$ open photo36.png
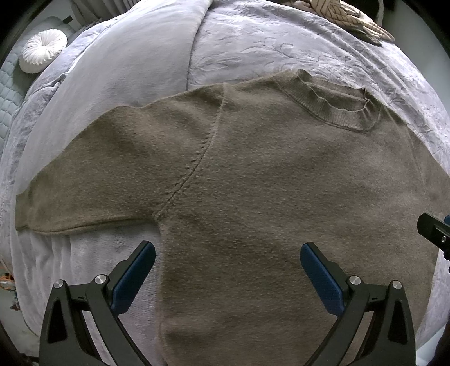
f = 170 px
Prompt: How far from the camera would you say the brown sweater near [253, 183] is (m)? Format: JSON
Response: {"result_m": 0.153}

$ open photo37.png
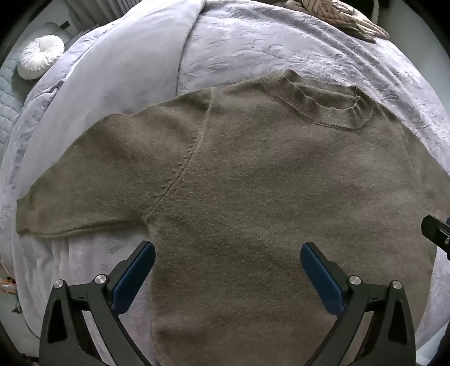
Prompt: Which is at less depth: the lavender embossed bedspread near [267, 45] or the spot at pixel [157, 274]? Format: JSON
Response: {"result": "spot at pixel [157, 274]"}

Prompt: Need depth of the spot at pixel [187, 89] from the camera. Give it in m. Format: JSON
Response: {"result_m": 0.219}

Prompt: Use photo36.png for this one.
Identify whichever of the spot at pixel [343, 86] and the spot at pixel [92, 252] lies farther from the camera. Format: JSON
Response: {"result": "spot at pixel [343, 86]"}

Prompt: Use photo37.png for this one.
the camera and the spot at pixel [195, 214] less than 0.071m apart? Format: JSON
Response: {"result": false}

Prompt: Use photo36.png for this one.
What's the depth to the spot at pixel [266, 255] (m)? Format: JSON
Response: {"result_m": 0.135}

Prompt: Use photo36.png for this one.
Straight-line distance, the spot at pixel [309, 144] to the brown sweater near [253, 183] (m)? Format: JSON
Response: {"result_m": 0.077}

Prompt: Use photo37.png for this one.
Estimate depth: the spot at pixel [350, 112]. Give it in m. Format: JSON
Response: {"result_m": 0.170}

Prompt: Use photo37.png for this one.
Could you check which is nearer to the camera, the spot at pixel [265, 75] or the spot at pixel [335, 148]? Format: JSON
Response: {"result": "spot at pixel [335, 148]"}

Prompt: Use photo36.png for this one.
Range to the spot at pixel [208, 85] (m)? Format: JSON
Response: {"result_m": 0.209}

